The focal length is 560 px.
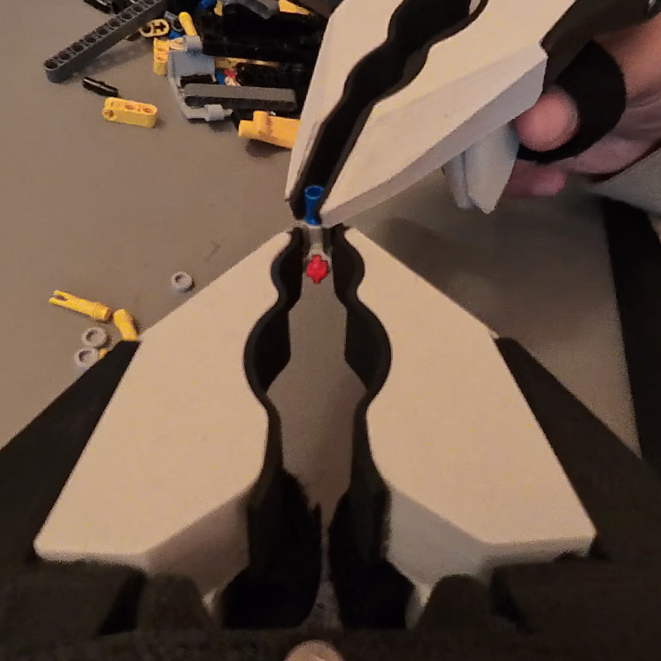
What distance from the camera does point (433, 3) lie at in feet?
0.503

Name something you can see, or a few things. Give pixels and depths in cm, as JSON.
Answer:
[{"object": "blue pin", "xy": [313, 199], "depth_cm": 13.0}, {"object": "small grey connector", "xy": [317, 241], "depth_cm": 13.7}]

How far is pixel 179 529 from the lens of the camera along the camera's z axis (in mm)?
68

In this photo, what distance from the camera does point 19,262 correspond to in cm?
20.3

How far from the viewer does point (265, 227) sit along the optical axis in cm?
24.5

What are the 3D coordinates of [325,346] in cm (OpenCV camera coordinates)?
(-0.3, 0.6, 22.0)

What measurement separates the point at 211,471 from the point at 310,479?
0.121 meters

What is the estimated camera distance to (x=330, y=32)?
14.8 centimetres

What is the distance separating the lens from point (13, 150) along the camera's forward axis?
229 mm

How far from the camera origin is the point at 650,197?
261mm

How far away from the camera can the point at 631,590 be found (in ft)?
0.206

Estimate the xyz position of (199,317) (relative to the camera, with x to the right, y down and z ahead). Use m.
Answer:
(-0.024, -0.003, 0.100)
